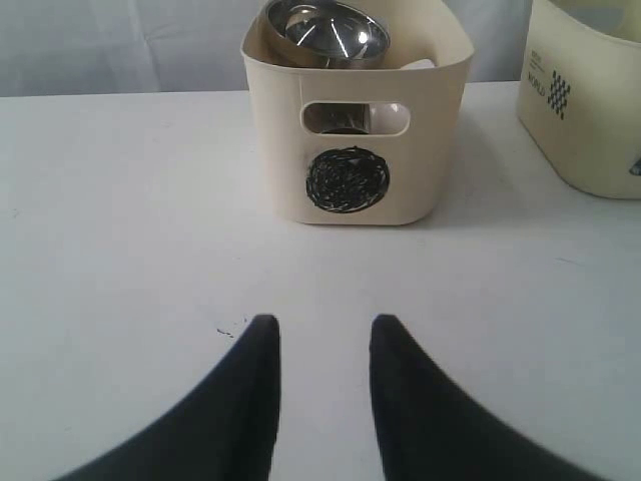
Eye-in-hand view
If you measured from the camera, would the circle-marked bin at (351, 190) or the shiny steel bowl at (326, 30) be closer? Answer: circle-marked bin
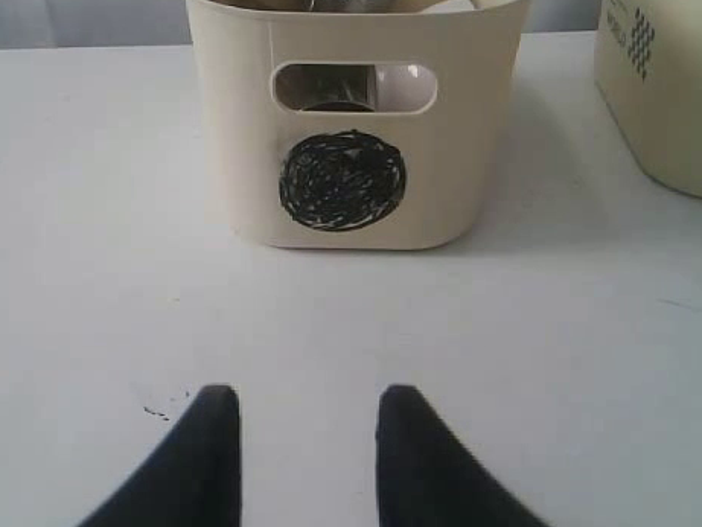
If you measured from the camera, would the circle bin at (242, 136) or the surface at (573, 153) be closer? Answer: circle bin at (242, 136)
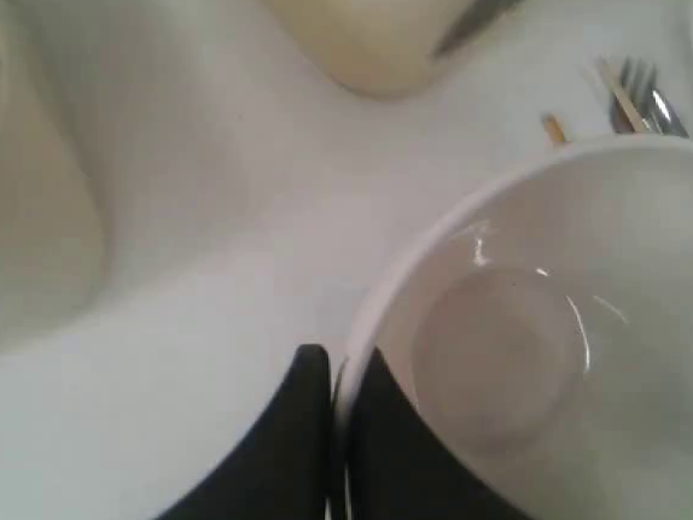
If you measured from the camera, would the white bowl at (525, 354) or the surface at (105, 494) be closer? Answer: white bowl at (525, 354)
